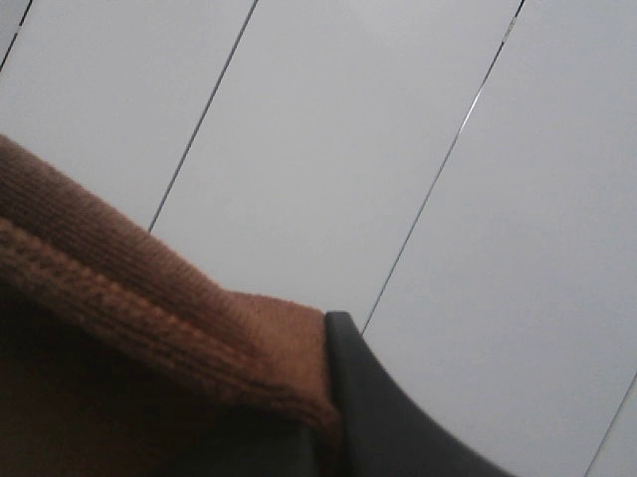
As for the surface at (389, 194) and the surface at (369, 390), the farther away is the surface at (389, 194).
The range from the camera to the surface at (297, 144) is 68.5 cm.
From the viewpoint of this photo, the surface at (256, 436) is 6.9 cm away.
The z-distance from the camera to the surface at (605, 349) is 66.1 cm.
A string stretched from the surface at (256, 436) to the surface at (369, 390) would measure 2.2 cm.
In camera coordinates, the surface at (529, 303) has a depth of 66.7 cm.
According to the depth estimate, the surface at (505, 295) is 67.0 cm from the camera.
